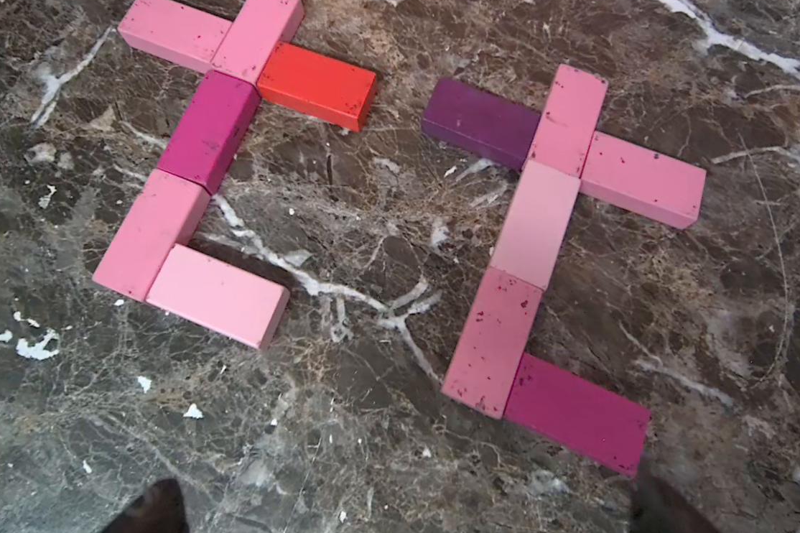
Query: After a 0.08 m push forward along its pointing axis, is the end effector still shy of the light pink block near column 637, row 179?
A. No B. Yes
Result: B.
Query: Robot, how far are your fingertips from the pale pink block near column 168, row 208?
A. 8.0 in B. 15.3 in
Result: A.
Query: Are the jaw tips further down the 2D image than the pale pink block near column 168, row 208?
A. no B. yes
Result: B.
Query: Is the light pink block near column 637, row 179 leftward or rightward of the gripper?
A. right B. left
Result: A.
